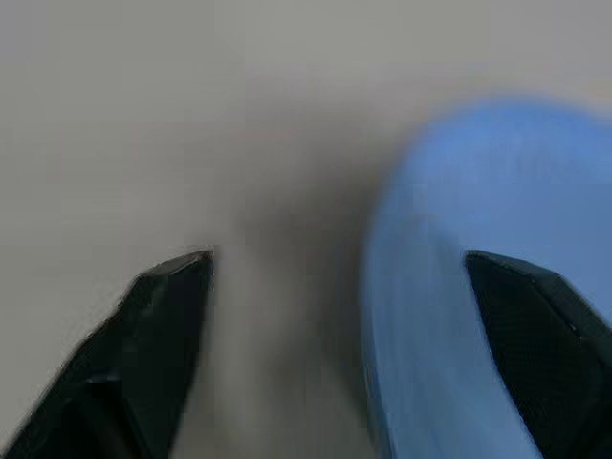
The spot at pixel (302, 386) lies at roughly 9.5 centimetres from the camera.
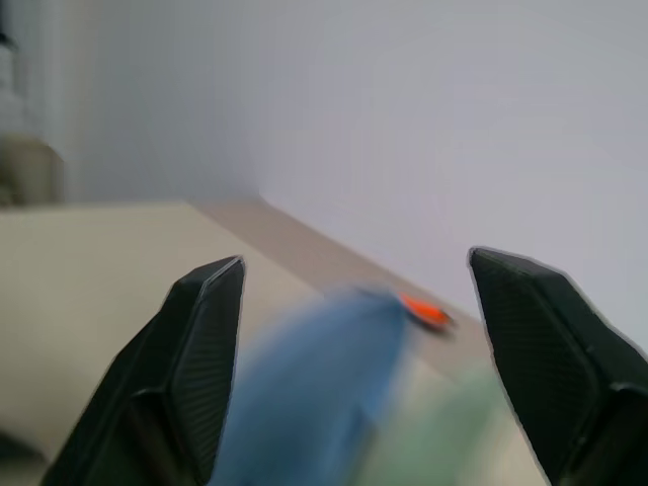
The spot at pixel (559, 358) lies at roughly 6.4 centimetres from the camera.
